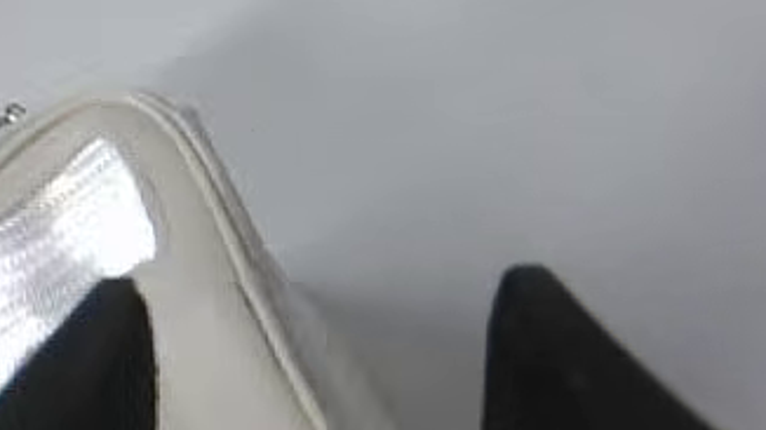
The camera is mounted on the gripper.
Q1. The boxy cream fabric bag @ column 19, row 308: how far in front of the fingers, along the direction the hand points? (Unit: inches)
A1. 6.4 in

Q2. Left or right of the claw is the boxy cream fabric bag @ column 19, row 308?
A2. Left

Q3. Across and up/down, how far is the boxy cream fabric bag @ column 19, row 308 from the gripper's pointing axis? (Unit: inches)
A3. 3.1 in to the left; 3.9 in down

